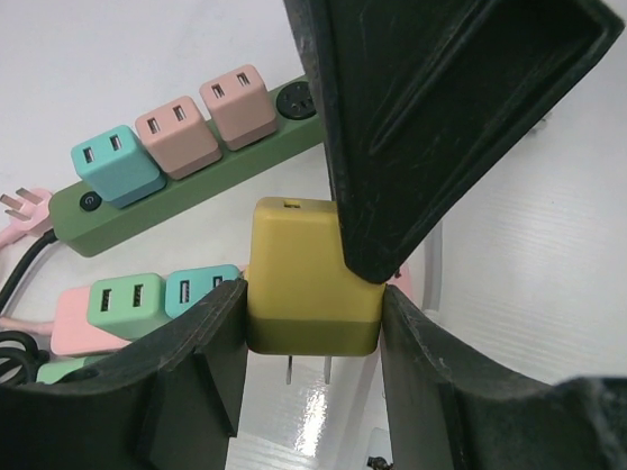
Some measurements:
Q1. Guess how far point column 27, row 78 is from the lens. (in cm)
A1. 42.8 cm

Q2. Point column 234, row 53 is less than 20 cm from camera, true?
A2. nope

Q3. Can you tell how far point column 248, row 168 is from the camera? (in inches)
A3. 13.2 in

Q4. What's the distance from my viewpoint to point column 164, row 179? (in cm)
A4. 31.1 cm

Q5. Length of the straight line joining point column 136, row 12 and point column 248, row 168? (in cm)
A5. 24.3 cm

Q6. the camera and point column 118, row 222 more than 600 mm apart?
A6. nope

